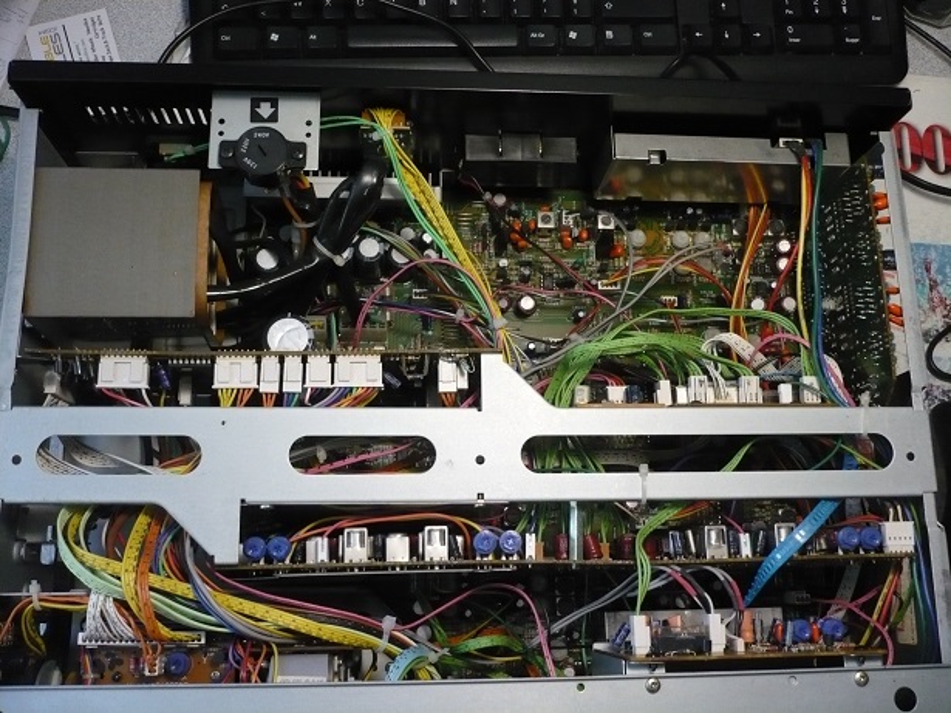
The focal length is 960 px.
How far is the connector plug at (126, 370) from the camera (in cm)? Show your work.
Opposite edges: (97, 372), (150, 372)
Actual size: about 2.3 cm
Size in the image = 150 - 97 = 53 px
Depth = focal length * actual size / size in the image = 960 * 2.3 / 53 = 41.7 cm
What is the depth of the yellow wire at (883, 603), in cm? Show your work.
Opposite edges: (899, 562), (866, 645)
Actual size: about 4.5 cm
Size in the image = sqrt((899 - 866)^2 + (645 - 562)^2) = 89 px
Depth = focal length * actual size / size in the image = 960 * 4.5 / 89 = 48.5 cm
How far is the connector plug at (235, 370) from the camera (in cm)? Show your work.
Opposite edges: (213, 372), (257, 372)
Actual size: about 2.0 cm
Size in the image = 257 - 213 = 44 px
Depth = focal length * actual size / size in the image = 960 * 2.0 / 44 = 43.6 cm
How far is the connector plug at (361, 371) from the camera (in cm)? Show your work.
Opposite edges: (334, 371), (382, 371)
Actual size: about 2.1 cm
Size in the image = 382 - 334 = 48 px
Depth = focal length * actual size / size in the image = 960 * 2.1 / 48 = 42.0 cm
